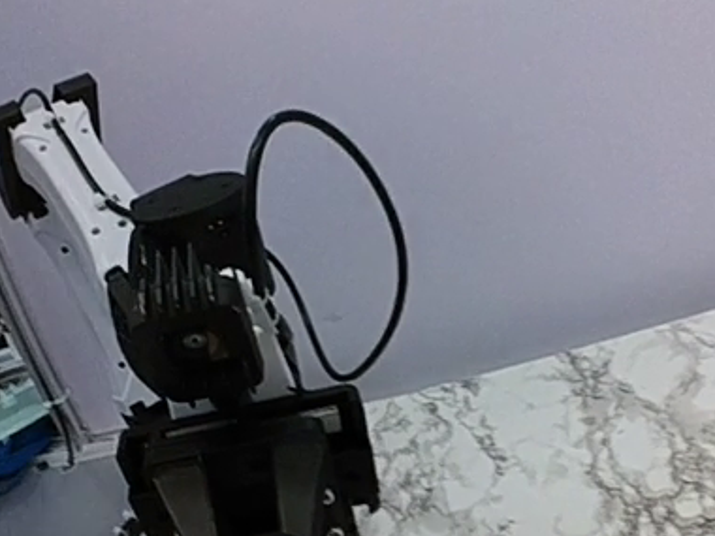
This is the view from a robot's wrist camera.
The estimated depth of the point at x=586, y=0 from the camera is 65.5 cm.
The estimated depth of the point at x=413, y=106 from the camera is 69.6 cm.
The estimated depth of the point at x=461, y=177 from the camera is 72.2 cm.
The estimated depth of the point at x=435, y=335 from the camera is 78.3 cm.
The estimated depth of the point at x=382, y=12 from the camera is 66.2 cm.
